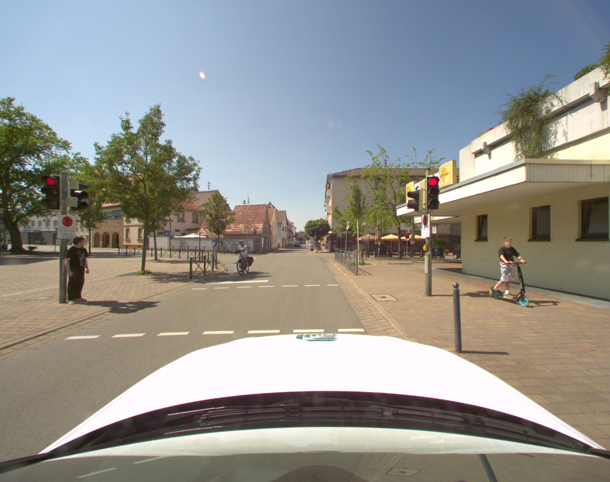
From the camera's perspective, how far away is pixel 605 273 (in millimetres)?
5545

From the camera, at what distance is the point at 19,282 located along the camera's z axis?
985 centimetres

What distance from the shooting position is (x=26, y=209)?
2816cm

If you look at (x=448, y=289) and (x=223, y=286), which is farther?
(x=223, y=286)

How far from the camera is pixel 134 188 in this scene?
11.7m

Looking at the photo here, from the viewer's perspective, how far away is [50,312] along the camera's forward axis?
569 centimetres

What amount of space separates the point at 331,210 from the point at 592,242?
35209 millimetres

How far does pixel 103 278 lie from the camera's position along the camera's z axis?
11109 millimetres

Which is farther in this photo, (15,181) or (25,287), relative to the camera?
(15,181)

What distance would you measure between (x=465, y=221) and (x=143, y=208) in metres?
14.4

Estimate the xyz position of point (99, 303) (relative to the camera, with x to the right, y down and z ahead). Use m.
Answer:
(-5.18, 1.55, 6.53)

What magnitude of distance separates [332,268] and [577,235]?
1021 cm

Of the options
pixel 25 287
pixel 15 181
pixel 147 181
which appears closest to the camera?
pixel 25 287

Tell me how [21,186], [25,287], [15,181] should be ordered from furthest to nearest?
1. [21,186]
2. [15,181]
3. [25,287]

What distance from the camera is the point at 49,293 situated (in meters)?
7.75

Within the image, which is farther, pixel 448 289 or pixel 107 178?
pixel 107 178

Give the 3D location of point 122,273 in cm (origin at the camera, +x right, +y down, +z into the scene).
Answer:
(-912, 159, 1286)

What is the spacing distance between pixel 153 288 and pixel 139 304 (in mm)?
2066

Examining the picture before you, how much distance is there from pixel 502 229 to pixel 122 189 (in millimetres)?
15540

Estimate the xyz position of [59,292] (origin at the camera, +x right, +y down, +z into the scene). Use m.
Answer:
(-7.41, 1.54, 7.84)

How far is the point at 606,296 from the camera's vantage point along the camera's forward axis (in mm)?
5528

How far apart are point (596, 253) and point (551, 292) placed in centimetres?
128

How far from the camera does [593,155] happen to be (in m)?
5.78
